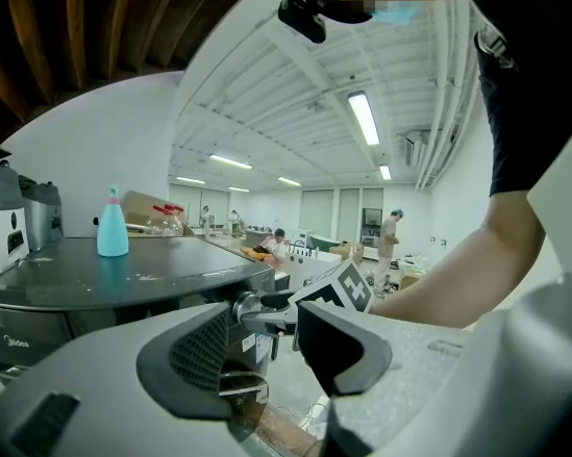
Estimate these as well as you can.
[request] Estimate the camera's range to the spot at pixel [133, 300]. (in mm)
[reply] 141 millimeters
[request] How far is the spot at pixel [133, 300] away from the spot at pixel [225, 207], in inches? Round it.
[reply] 246 inches
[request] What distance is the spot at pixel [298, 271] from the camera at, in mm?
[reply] 3207 millimeters
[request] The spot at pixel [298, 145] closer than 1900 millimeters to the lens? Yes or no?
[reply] no
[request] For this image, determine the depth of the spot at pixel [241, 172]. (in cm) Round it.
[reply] 514 centimeters
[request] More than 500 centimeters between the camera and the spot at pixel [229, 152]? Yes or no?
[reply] no
